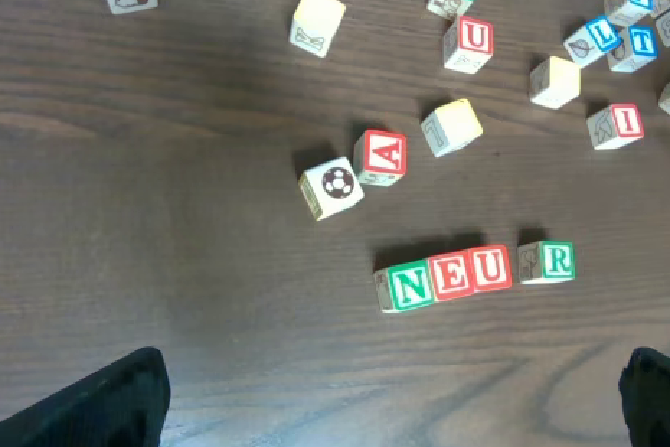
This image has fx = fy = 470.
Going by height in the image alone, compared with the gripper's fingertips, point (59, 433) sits lower.
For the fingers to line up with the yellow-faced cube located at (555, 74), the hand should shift 135 mm to the right.
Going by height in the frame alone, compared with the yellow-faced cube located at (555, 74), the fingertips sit lower.
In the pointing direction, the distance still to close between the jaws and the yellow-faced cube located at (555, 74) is 324 mm.
